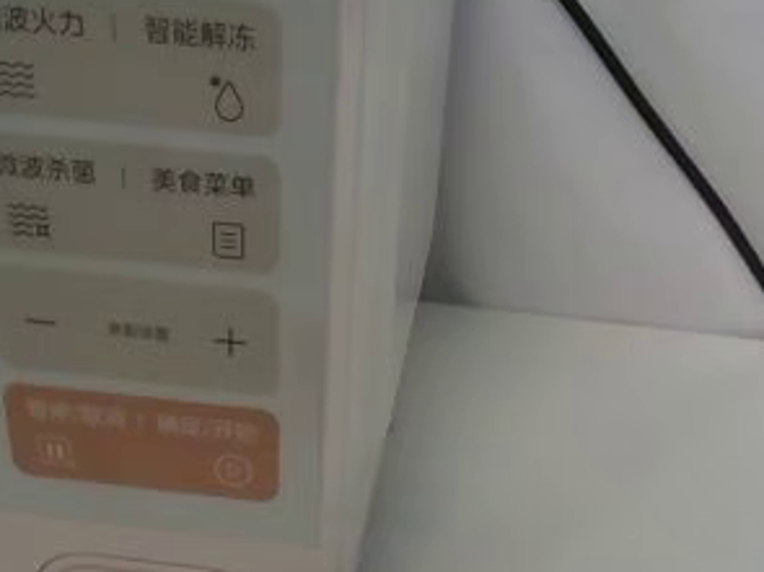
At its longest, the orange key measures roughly 58 millimetres.
